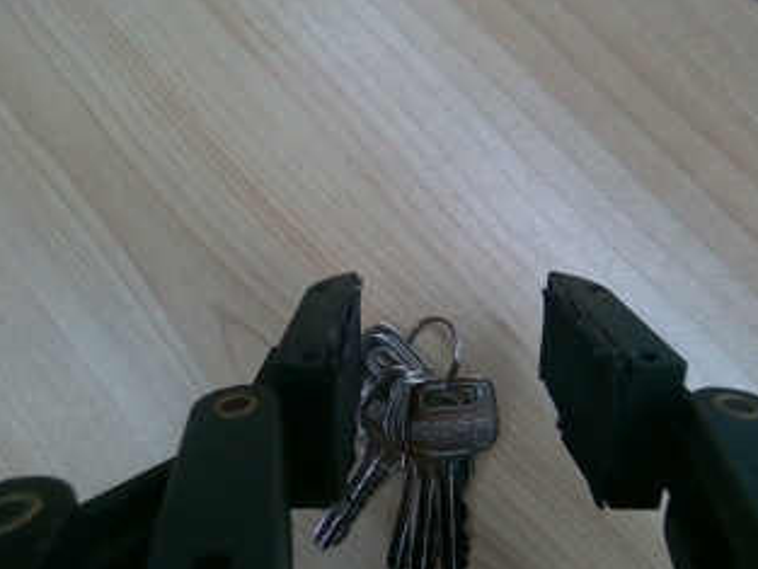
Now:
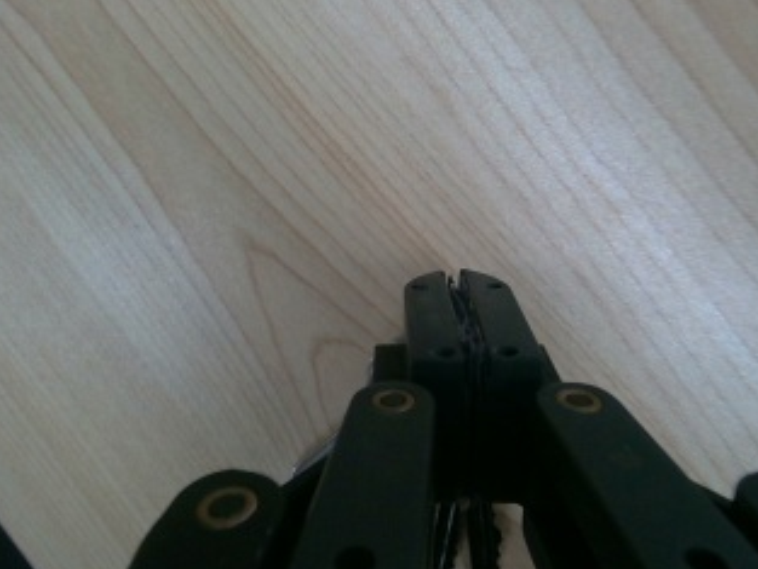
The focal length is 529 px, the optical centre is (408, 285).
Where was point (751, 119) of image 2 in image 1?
[624, 189]
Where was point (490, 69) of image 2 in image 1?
[415, 163]
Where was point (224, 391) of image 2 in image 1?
hidden
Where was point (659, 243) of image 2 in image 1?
hidden
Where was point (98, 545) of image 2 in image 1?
out of view
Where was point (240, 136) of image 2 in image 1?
[216, 228]
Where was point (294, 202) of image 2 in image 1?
[260, 278]
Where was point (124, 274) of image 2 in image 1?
[116, 348]
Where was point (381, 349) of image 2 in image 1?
moved
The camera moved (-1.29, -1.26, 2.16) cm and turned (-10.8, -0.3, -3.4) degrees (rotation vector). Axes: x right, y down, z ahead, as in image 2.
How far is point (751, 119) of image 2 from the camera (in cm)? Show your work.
Match in image 1: (624, 189)
Lens distortion: small
Corrected for the turn = (624, 189) rotated by (10.8, 0.3, 3.4) degrees = (647, 95)
Shift in x = 647 - 751 = -104 px
Pixels from centre = 647 - 408 = 239 px
Depth = (focal length * move right - pixels from centre * move ahead) / shift = (529 * (-1.29) - 239 * 2.16) / (-104) = (-682.41 - 516.24) / (-104) = -1198.65 / (-104) = 11.5 cm
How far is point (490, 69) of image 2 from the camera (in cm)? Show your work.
Match in image 1: (415, 163)
Lens distortion: small
Corrected for the turn = (415, 163) rotated by (10.8, 0.3, 3.4) degrees = (429, 53)
Shift in x = 429 - 490 = -61 px
Pixels from centre = 429 - 408 = 21 px
Depth = (focal length * move right - pixels from centre * move ahead) / shift = (529 * (-1.29) - 21 * 2.16) / (-61) = (-682.41 - 45.36) / (-61) = -727.77 / (-61) = 11.9 cm
